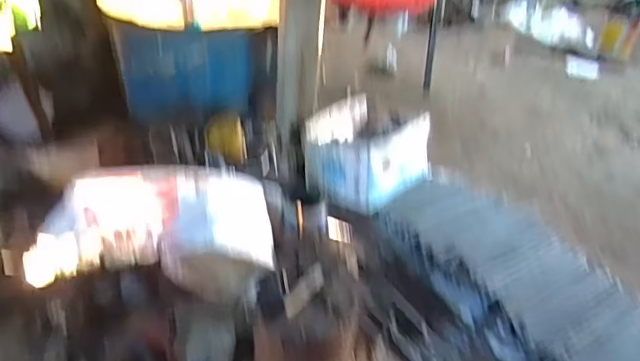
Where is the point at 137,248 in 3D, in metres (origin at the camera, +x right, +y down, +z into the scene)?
(-0.351, 0.131, 0.886)

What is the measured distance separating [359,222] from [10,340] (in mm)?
815

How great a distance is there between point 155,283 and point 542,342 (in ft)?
2.725

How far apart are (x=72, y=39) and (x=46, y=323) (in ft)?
3.901

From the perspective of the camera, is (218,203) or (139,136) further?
(139,136)

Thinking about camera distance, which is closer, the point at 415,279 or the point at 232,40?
the point at 415,279

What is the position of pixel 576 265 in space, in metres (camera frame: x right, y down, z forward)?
(0.630, 0.209, 1.132)

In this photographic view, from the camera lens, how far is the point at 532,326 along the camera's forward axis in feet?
3.103

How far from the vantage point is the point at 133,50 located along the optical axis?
1.283 meters

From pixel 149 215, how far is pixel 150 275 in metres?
0.170

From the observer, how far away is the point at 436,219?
45.99 inches

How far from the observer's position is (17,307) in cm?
92.1

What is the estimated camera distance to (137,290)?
1011mm

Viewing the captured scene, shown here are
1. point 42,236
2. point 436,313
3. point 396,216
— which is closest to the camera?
point 42,236

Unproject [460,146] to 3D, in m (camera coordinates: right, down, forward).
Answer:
(0.539, -0.131, 1.774)

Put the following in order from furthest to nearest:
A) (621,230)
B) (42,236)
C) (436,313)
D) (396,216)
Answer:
(621,230)
(396,216)
(436,313)
(42,236)

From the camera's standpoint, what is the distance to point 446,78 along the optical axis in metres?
2.269

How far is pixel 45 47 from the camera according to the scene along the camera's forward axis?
1.649 m

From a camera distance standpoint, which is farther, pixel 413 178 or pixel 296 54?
pixel 413 178

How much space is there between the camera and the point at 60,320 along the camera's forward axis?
2.862 feet

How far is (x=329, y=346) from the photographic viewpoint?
0.773m

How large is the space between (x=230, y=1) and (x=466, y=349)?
114.4 cm

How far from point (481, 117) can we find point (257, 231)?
50.49 inches
